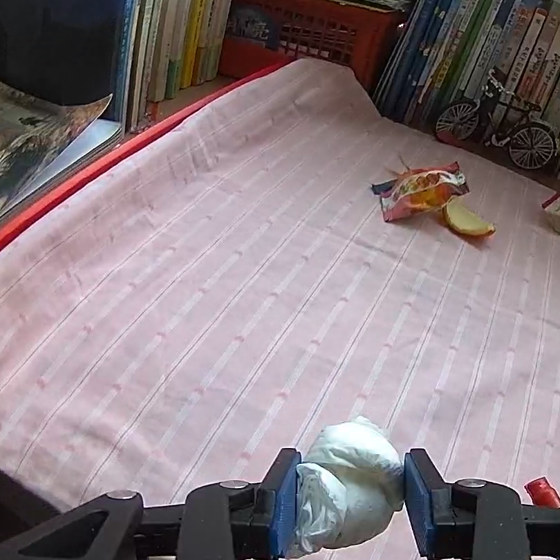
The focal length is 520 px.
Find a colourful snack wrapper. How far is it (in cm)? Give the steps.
Position in the image: (411, 193)
Edges: (380, 199), (465, 179)
Apparent size = sqrt((465 - 380)^2 + (199 - 179)^2) = 87 px
True size ≈ 8.2 cm
Distance from the camera = focal length * true size / apparent size = 520 * 8.2 / 87 = 49.0 cm
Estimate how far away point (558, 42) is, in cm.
52.9
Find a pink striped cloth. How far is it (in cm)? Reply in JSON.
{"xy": [227, 299], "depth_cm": 34.9}
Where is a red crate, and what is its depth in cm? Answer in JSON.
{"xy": [273, 24], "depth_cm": 57.5}
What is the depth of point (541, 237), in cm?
51.5
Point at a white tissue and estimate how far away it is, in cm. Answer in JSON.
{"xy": [350, 476], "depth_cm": 14.2}
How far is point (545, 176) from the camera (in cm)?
63.9
